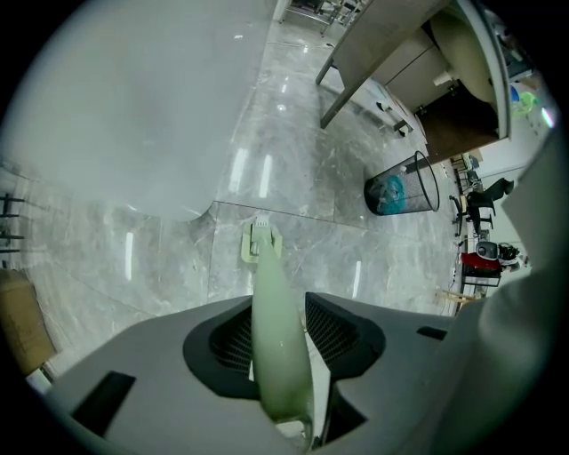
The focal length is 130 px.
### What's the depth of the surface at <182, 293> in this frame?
The camera is 33.1 cm from the surface at <182, 293>.

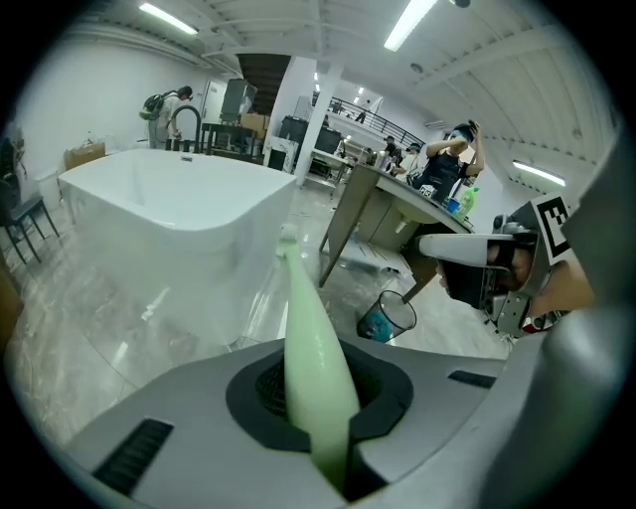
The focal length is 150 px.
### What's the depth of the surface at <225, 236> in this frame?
The camera is 26.2 cm from the surface at <225, 236>.

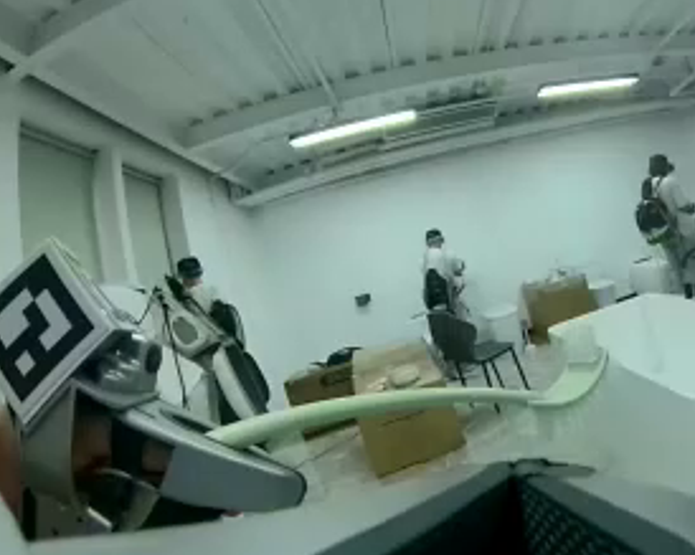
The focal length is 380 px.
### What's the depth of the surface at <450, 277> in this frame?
The camera is 412.4 cm from the surface at <450, 277>.

